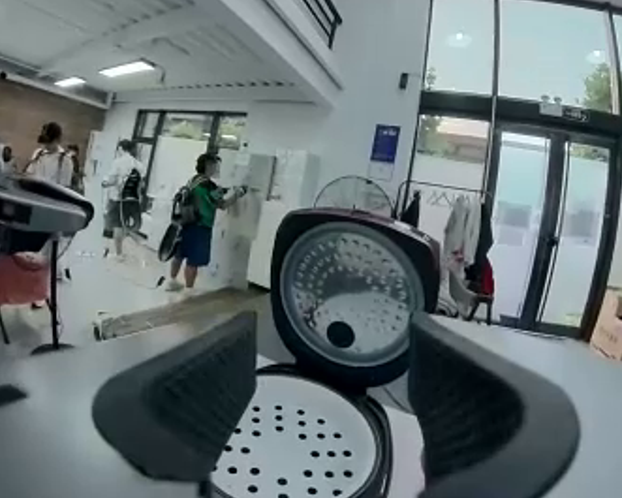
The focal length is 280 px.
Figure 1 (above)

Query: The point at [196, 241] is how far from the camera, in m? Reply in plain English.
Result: The depth is 3.49 m.
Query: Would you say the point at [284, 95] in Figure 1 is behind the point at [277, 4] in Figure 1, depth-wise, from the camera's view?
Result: yes
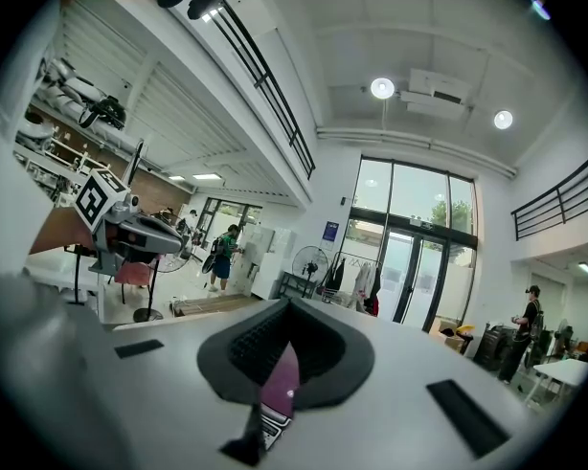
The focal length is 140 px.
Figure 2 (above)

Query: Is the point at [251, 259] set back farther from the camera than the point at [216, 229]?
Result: no
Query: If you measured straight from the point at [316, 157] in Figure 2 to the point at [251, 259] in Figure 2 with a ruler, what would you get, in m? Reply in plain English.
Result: Straight line: 3.49 m.
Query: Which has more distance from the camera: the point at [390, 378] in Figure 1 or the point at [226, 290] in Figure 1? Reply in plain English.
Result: the point at [226, 290] in Figure 1
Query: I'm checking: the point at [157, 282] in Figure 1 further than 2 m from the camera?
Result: yes
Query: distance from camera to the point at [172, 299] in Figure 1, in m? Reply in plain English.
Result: Depth: 3.15 m.
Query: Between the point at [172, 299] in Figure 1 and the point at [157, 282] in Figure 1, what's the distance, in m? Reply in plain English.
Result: Around 0.53 m, point to point.
